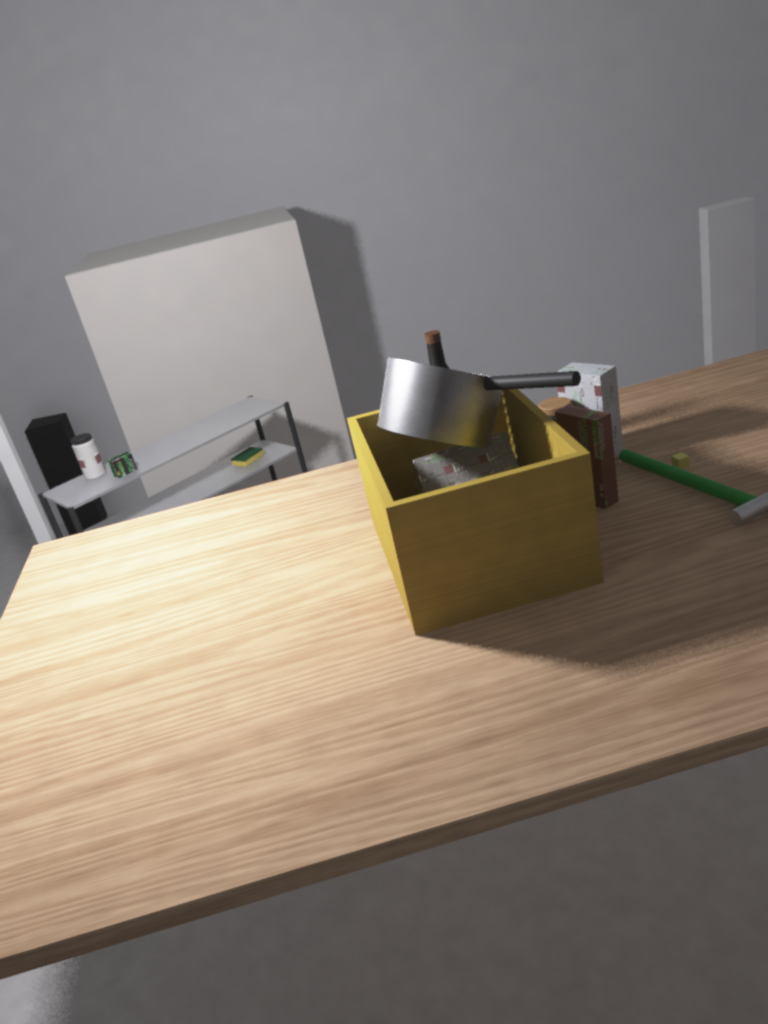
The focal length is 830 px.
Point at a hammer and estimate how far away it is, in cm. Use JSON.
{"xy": [704, 485], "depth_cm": 142.8}
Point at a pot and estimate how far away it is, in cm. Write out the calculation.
Position in the image: (452, 400)
Opposite edges: (476, 446), (481, 375)
Span in the image = sqrt((481 - 476)^2 + (446 - 375)^2) = 71 px
Actual span ≈ 11.5 cm
Distance from the camera = focal length * actual span / span in the image = 830 * 11.5 / 71 = 134.4 cm
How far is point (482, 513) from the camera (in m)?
1.182
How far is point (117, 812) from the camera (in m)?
1.048
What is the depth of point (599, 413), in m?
1.413
